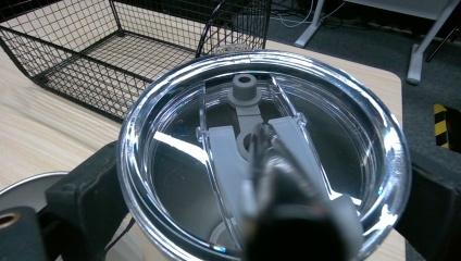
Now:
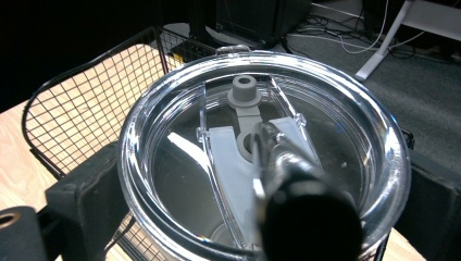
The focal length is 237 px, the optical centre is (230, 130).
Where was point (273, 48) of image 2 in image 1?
[221, 27]
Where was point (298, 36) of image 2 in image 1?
[242, 17]
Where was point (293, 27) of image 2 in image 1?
[237, 9]
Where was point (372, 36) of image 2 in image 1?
[306, 12]
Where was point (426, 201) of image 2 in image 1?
on the gripper
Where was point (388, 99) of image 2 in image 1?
hidden
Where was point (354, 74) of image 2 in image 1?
[294, 43]
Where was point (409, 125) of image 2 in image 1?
hidden
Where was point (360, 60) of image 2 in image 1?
[298, 32]
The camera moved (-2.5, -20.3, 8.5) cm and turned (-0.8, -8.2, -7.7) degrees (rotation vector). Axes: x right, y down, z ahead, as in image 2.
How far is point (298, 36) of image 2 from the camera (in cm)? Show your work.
In image 1: (242, 17)
Lens distortion: small
Corrected for the turn = (242, 17) rotated by (0.8, 8.2, 7.7) degrees = (292, 15)
Disparity in y = 15 − 36 = -21 px
Pixels from centre = 15 − 130 = -115 px
Depth = (focal length × move down − pixels from centre × move ahead) ÷ disparity = (237 × (-20.3) − (-115) × 8.5) ÷ (-21) = (-4811.1 − (-977.5)) ÷ (-21) = -3833.6 ÷ (-21) = 182.6 cm
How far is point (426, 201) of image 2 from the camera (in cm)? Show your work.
In image 1: it moves with the camera, so can't triangulate
Depth by eye ≈ 6.4 cm
